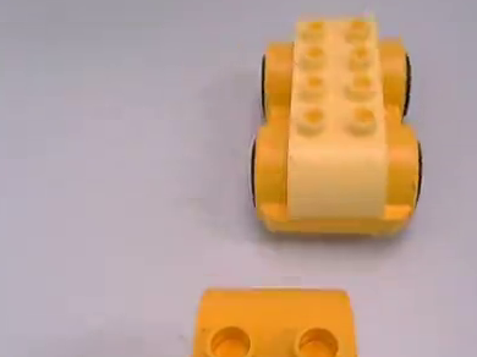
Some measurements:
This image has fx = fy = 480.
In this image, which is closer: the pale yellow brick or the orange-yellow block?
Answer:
orange-yellow block
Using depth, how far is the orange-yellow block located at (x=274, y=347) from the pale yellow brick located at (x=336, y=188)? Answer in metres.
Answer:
0.076
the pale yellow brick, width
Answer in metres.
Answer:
0.030
